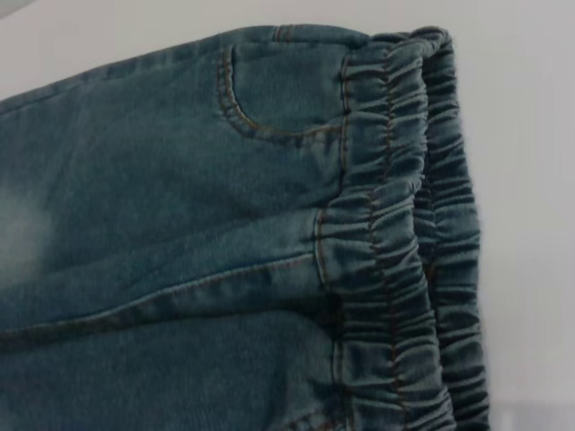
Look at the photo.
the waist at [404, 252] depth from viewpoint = 23.1 cm
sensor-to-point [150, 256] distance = 28.6 cm
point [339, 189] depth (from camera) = 26.9 cm
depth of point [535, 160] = 24.9 cm
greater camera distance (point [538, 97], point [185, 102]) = point [185, 102]
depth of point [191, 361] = 26.5 cm
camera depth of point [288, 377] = 24.6 cm
